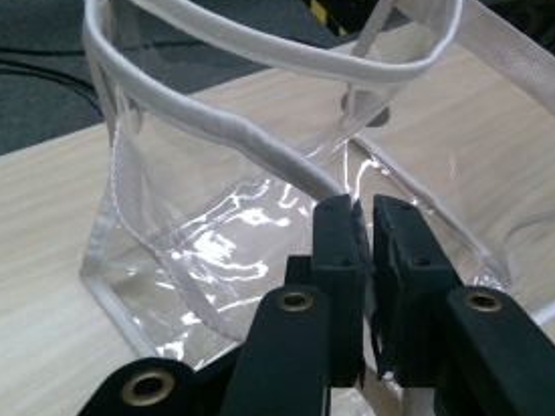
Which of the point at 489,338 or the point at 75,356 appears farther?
the point at 75,356

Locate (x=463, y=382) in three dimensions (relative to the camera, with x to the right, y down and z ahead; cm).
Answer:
(2.9, 2.7, 6.5)

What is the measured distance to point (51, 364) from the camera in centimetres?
27.0

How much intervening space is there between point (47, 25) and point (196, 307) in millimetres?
1325

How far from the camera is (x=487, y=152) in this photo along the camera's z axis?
41.6cm

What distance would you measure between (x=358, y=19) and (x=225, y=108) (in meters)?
1.32

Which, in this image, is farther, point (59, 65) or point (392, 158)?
point (59, 65)

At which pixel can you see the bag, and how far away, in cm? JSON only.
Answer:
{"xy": [200, 233], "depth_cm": 32.6}

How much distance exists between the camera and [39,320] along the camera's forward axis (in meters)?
0.28

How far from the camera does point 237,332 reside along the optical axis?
0.29 m

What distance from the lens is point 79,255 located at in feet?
1.01

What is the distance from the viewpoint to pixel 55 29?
1321mm

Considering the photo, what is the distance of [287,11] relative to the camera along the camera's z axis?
5.049 feet

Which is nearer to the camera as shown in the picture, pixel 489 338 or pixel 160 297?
pixel 489 338

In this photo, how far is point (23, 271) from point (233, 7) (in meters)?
1.41

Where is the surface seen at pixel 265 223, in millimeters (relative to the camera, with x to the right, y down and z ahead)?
(-8, 12, 336)

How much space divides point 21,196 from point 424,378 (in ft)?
1.07

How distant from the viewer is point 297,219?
0.34 m
